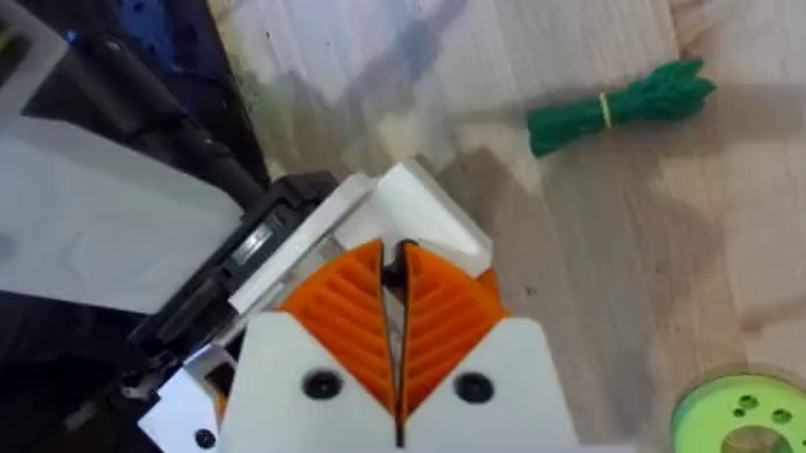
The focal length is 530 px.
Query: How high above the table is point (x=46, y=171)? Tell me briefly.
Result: Its height is 0.260 m.
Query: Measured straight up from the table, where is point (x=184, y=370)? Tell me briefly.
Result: Its height is 0.191 m.
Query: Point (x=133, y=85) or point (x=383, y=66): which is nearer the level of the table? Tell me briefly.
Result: Point (x=383, y=66) is lower.
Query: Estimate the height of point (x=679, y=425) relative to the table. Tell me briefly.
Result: Its height is 0.017 m.
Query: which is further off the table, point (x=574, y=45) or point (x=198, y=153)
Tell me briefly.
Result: Point (x=198, y=153) is higher.
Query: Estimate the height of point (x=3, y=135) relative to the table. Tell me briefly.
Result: It's 0.271 m up.
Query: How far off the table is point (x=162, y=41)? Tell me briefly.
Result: It's 0.015 m up.
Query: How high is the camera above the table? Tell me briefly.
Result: It's 0.367 m up.
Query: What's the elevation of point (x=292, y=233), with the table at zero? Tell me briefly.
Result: It's 0.195 m up.
